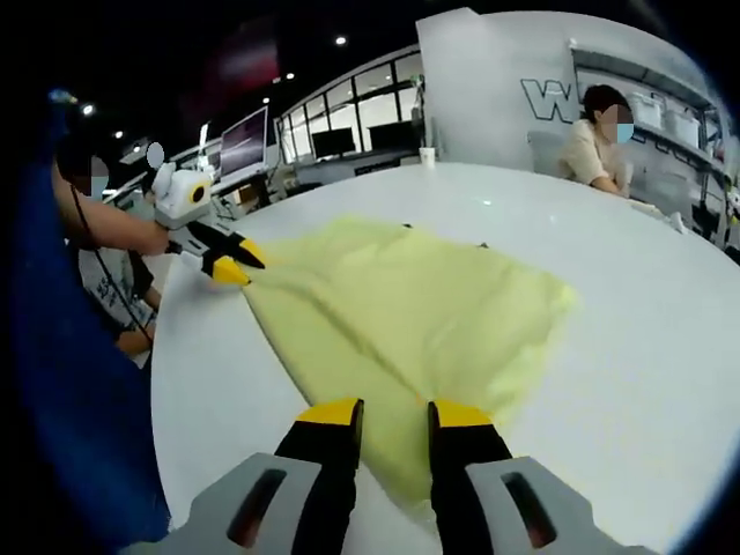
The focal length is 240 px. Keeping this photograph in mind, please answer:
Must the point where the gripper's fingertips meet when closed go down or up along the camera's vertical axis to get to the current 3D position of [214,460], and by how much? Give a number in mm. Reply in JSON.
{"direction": "down", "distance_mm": 52}

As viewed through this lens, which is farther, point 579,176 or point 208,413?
point 579,176

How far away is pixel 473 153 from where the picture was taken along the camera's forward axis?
7.572 feet

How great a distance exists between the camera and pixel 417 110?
2222mm

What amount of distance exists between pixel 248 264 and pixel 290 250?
0.217 feet

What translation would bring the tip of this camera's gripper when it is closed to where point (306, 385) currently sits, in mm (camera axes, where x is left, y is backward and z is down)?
(62, -18, 8)

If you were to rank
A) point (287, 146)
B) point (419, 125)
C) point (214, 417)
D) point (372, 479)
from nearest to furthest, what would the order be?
point (372, 479)
point (214, 417)
point (419, 125)
point (287, 146)

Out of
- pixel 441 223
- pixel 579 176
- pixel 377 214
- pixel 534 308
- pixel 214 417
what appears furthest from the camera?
pixel 579 176

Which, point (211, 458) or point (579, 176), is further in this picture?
point (579, 176)

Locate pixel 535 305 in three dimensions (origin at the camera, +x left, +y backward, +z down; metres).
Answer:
(-0.127, -0.176, 0.014)

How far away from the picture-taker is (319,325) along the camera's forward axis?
0.19 meters

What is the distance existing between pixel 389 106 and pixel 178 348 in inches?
177.27

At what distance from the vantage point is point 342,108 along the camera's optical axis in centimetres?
389.8

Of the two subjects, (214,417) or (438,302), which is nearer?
(214,417)

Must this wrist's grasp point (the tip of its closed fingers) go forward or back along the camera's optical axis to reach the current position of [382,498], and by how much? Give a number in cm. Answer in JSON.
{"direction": "back", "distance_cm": 4.4}

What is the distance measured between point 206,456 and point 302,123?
21.079ft

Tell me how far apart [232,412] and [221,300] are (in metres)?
0.17

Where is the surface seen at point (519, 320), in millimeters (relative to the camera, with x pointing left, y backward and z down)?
(-103, -165, 24)

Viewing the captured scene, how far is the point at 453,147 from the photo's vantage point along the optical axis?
2.38 metres

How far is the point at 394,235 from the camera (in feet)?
1.08

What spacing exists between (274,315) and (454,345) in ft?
0.52

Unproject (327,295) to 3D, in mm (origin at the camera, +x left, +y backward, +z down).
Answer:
(52, -221, 6)

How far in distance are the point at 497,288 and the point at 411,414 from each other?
13.6 cm

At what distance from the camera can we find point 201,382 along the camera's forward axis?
150mm

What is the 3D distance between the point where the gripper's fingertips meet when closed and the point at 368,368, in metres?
0.03

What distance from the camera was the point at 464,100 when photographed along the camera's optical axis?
6.581ft

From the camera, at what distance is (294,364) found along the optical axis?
0.530ft
